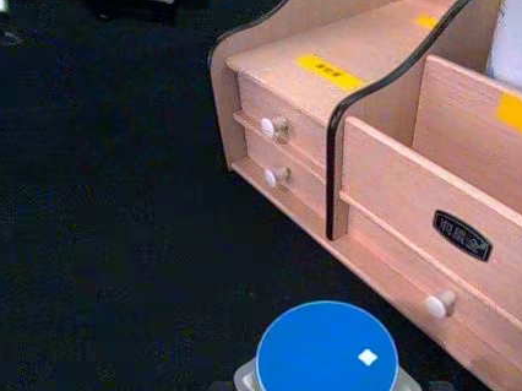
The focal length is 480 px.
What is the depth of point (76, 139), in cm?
38.7
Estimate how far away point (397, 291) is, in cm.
26.6
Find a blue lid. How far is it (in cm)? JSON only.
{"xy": [326, 357], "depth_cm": 18.3}
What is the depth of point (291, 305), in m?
0.27
